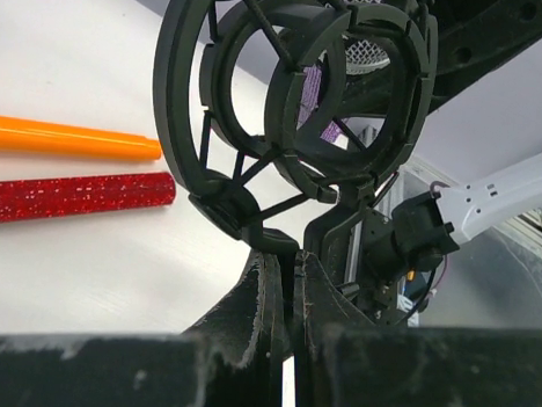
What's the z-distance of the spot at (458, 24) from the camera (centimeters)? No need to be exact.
21
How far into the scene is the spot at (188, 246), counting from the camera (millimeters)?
532
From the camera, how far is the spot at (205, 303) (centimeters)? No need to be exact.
51
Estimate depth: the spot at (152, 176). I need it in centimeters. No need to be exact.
52
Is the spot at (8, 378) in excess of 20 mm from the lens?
yes
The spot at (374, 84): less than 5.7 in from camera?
no
